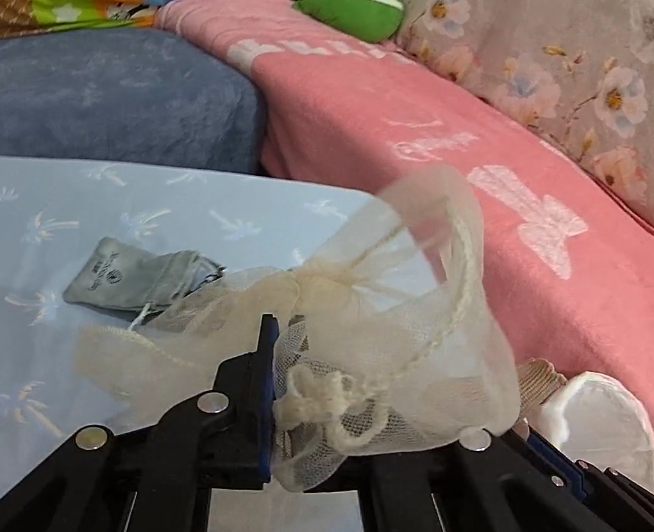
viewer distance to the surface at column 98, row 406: 21.6 cm
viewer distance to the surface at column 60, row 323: 24.1 cm
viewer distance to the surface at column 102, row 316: 26.1 cm
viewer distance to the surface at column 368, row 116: 58.9 cm
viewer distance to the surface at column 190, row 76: 61.6 cm
